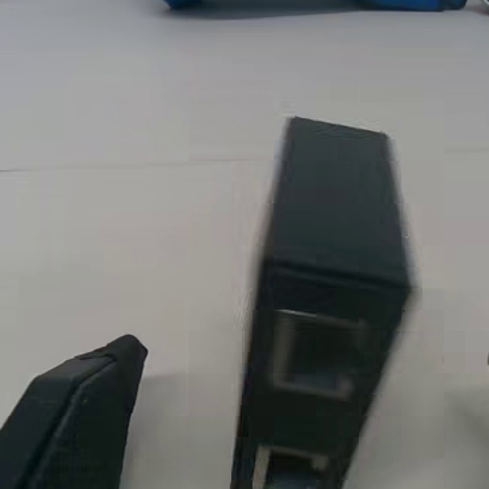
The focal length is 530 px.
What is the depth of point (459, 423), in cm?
11.0
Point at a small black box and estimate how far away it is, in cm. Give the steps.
Location: (326, 311)
Edge pixels: (252, 311), (395, 338)
Span in the image = sqrt((395 - 252)^2 + (338 - 311)^2) = 146 px
Real span: about 2.0 cm
Distance = focal length * real span / span in the image = 530 * 2.0 / 146 = 7.3 cm
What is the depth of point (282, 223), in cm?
7.2
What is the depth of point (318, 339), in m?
0.073
